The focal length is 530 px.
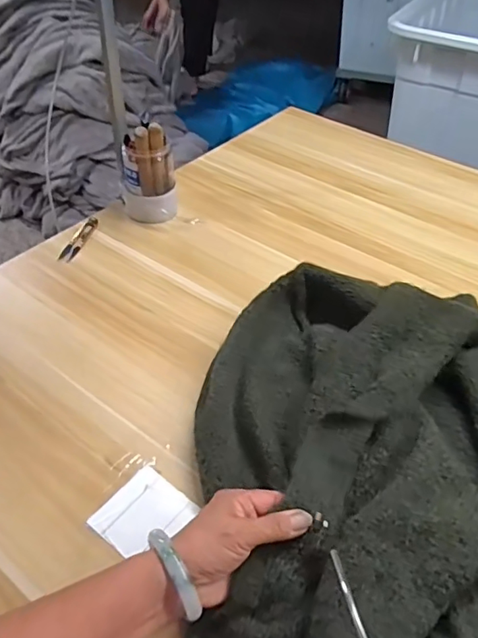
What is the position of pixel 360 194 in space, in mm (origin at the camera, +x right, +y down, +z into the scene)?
(217, -221, 936)

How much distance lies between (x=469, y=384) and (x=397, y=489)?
0.171m

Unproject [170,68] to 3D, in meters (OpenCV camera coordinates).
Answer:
(-0.314, -1.145, 2.420)

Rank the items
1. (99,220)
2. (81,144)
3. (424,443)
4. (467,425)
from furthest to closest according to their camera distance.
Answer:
(81,144) > (99,220) > (467,425) > (424,443)

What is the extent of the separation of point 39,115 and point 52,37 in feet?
0.897

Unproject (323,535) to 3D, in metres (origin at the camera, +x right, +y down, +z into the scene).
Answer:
(0.067, 0.172, 0.418)

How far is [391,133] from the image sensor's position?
1.578 m

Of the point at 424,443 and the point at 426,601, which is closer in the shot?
the point at 426,601

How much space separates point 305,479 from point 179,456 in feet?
0.470

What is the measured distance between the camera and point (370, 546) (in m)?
0.405

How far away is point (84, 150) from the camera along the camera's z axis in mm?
1833

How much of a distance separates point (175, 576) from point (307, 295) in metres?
0.345

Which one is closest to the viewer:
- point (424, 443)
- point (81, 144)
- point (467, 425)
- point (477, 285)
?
point (424, 443)

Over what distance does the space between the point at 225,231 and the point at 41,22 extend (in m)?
1.528

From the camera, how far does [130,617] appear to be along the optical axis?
0.368 meters

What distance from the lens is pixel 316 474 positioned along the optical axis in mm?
446

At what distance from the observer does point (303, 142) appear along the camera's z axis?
3.355ft

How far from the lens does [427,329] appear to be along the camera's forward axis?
56.6 centimetres

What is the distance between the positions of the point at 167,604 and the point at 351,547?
0.144 metres

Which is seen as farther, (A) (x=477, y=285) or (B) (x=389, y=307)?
(A) (x=477, y=285)

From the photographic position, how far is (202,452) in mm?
499

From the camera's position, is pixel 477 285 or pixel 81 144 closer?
pixel 477 285

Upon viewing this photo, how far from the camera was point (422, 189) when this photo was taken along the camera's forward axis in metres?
0.949
